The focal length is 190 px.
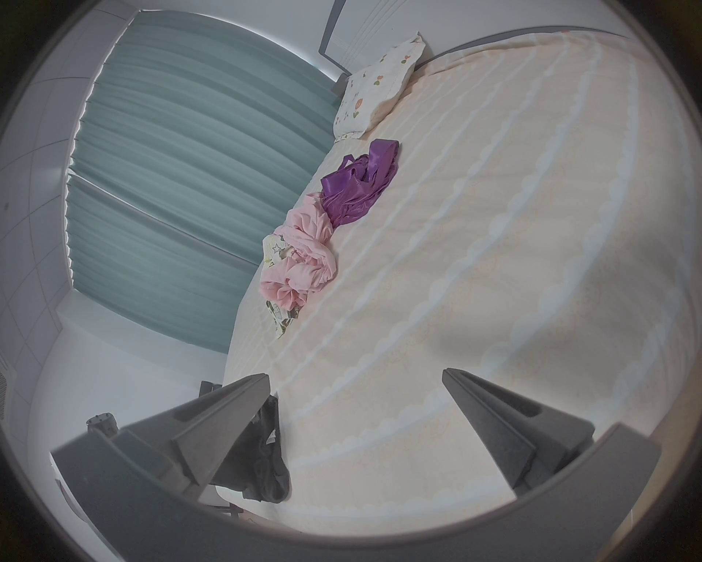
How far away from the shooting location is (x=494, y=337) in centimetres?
11.5

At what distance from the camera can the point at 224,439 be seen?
5.1 cm

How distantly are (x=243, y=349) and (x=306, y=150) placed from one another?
1.466m

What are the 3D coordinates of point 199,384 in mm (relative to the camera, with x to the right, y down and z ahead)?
(-1915, 1301, 1830)

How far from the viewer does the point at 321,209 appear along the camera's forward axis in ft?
1.392

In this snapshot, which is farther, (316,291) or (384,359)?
(316,291)

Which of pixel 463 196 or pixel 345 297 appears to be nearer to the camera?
pixel 463 196

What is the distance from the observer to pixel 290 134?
3.932ft

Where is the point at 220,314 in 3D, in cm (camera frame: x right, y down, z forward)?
(-155.5, 38.6, 198.8)

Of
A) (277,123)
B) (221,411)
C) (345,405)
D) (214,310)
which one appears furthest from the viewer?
(214,310)

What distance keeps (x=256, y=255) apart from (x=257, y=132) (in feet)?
3.533

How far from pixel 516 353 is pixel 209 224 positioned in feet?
6.411

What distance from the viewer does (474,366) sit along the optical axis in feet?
0.388

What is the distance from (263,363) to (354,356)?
1.250ft

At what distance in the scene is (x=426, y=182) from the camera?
240mm

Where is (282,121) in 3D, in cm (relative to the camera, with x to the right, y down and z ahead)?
(-51.5, -121.2, 111.8)

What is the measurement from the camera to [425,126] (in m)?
0.297

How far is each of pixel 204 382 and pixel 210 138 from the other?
266.4 centimetres

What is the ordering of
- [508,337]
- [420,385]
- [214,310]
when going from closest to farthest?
[508,337]
[420,385]
[214,310]

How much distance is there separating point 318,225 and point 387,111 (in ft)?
1.598

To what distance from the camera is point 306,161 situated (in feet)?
4.467

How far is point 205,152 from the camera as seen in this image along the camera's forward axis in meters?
1.056

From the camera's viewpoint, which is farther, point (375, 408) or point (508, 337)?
point (375, 408)
